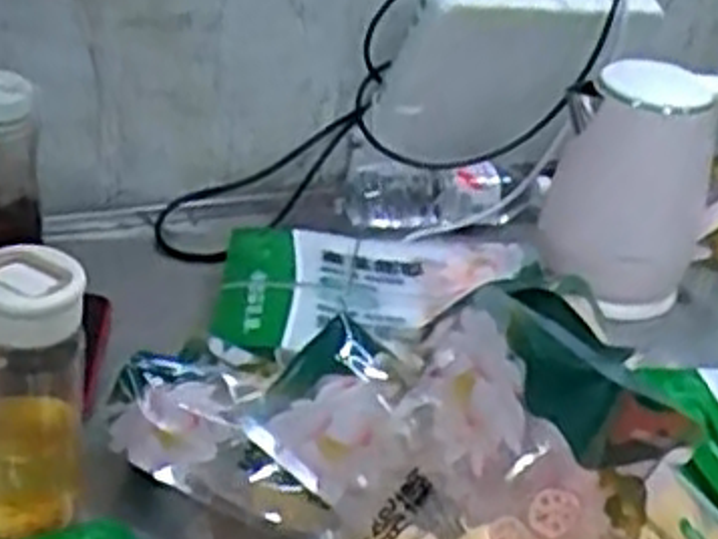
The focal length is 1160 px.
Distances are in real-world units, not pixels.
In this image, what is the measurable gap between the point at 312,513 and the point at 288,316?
25.5cm

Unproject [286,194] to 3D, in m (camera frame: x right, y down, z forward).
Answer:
(-0.079, -0.082, 1.258)

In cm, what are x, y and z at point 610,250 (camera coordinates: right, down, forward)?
(23.0, -1.8, 107.5)

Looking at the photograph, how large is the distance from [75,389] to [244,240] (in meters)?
0.363

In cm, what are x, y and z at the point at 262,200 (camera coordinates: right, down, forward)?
(-10.4, -7.5, 124.3)

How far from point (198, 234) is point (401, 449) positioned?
0.538 metres

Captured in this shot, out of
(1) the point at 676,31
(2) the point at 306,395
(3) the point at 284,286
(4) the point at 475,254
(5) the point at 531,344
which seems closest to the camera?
(5) the point at 531,344

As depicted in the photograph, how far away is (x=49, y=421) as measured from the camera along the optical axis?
0.818 meters

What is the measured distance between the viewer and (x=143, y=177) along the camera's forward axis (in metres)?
1.176

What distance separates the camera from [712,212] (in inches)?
46.58

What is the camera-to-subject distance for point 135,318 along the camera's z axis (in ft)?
3.730

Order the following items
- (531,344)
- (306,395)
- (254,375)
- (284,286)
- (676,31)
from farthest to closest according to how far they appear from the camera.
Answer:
(676,31)
(284,286)
(254,375)
(306,395)
(531,344)

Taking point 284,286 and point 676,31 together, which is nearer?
point 284,286

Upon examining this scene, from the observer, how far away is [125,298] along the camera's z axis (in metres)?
1.131

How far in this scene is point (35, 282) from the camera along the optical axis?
718mm

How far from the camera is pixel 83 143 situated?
1219 mm

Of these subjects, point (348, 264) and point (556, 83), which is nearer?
point (348, 264)

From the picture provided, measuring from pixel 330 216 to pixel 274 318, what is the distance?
0.866ft

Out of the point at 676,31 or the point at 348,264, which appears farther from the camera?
the point at 676,31

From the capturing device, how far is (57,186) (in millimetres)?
1150

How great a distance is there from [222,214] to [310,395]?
534 millimetres

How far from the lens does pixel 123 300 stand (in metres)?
1.128

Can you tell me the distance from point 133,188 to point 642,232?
1.641ft
